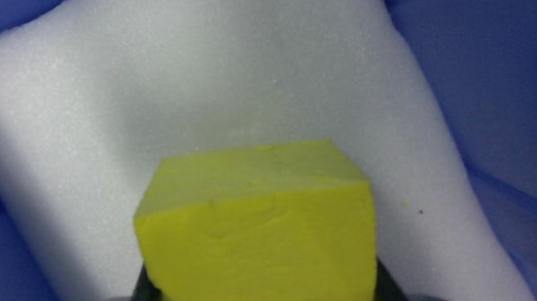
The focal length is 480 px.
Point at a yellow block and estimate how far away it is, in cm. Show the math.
Location: (259, 241)
Edge pixels: (139, 242), (376, 242)
Apparent size = 376 - 139 = 237 px
Actual size: about 5.8 cm
Distance from the camera = focal length * actual size / apparent size = 480 * 5.8 / 237 = 11.7 cm
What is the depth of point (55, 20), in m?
0.188
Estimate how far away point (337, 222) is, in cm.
11.6
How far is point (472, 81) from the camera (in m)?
0.147
